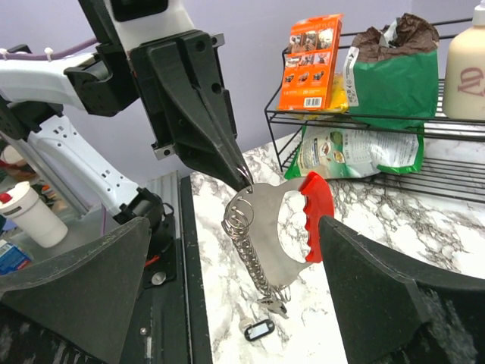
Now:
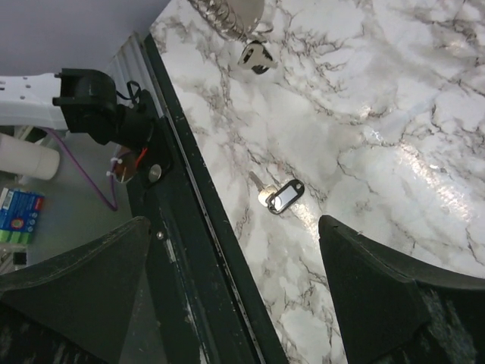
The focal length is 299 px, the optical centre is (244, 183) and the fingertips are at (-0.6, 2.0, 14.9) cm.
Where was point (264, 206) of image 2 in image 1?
[241, 333]
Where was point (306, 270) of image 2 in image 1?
out of view
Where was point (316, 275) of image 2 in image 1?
out of view
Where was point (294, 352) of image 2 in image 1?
out of view
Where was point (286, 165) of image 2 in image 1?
[265, 307]
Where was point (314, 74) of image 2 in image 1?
[298, 253]
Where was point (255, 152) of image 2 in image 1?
[245, 290]
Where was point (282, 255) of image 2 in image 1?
out of view
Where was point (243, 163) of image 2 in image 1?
[234, 295]
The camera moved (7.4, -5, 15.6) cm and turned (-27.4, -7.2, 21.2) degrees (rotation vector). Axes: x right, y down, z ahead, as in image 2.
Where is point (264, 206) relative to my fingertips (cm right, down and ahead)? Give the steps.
In image 1: (241, 333)
Lens distortion: small
With the camera's turn undone = (241, 333) rotated by (27.4, 7.2, -21.2) degrees = (302, 168)
Shift in x = 302 - 264 = 38 px
Pixels from centre = 302 - 244 = 58 px
Depth = (focal length · move right - pixels from centre · move ahead) / shift = (299 · 7.4 - 58 · 15.6) / 38 = (2212.6 - 904.8) / 38 = 1307.8 / 38 = 34.4 cm
Right of the camera = (x - centre x) · depth / focal length = (264 - 244) · 34.4 / 299 = 2.3 cm
Down from the camera = (y - centre y) · depth / focal length = (206 - 183) · 34.4 / 299 = 2.6 cm
Offset = (right, down, depth) - fingertips = (2.3, 2.6, 34.4) - (-0.6, 2.0, 14.9) = (2.9, 0.6, 19.5) cm
Is that point where the fingertips would close? no
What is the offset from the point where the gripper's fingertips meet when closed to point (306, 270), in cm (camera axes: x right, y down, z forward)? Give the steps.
In image 1: out of view, so can't triangulate
Depth ≈ 29.9 cm
Right of the camera = (x - centre x) · depth / focal length = (306 - 244) · 29.9 / 299 = 6.2 cm
Down from the camera = (y - centre y) · depth / focal length = (270 - 183) · 29.9 / 299 = 8.7 cm
Offset = (right, down, depth) - fingertips = (6.2, 8.7, 29.9) - (-0.6, 2.0, 14.9) = (6.8, 6.7, 15.0) cm
Is that point where the fingertips would close? no
